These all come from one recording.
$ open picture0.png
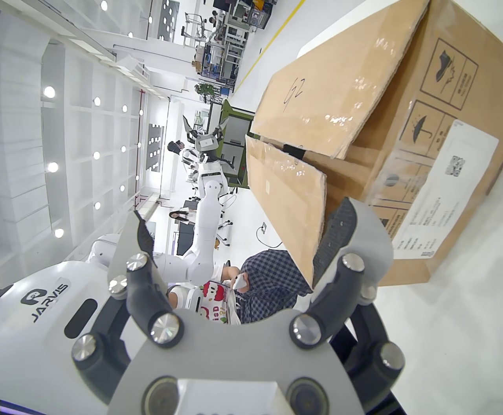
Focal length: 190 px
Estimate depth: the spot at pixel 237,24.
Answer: approximately 3.97 metres
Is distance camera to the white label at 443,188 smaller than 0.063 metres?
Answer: no
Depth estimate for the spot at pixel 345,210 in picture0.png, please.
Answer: approximately 0.09 metres
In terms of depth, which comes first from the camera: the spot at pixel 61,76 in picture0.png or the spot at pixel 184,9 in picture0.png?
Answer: the spot at pixel 61,76 in picture0.png
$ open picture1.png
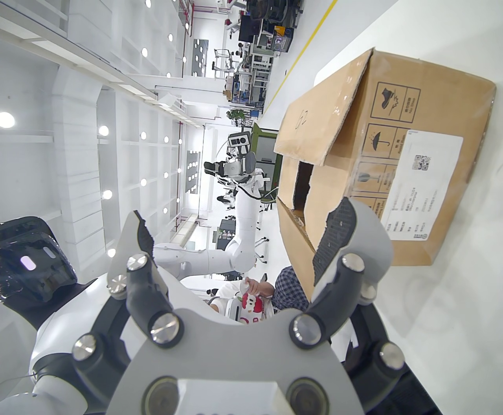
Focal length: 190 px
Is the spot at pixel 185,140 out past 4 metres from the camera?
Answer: yes
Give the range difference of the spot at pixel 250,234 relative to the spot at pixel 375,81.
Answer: approximately 0.57 metres
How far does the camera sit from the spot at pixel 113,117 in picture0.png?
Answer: approximately 5.21 metres
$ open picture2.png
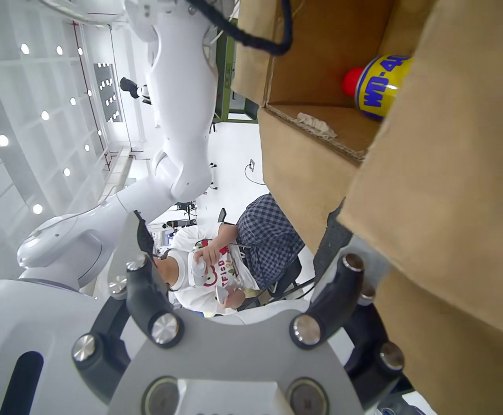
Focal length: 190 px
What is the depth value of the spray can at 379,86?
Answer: approximately 0.17 metres
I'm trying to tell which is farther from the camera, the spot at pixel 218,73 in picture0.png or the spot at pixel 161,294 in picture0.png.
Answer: the spot at pixel 218,73 in picture0.png
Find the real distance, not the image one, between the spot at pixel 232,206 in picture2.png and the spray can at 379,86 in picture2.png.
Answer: approximately 2.78 metres
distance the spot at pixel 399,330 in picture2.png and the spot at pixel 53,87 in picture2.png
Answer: approximately 6.61 metres
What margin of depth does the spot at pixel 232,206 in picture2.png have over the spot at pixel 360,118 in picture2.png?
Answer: approximately 2.73 metres
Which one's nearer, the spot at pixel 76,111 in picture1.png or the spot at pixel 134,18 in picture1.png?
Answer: the spot at pixel 76,111 in picture1.png
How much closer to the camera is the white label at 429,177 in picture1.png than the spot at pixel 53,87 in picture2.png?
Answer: 3.84 metres
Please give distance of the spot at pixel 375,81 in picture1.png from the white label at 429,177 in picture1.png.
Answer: approximately 0.13 metres
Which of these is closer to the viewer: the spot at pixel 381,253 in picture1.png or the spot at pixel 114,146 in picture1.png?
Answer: the spot at pixel 381,253 in picture1.png
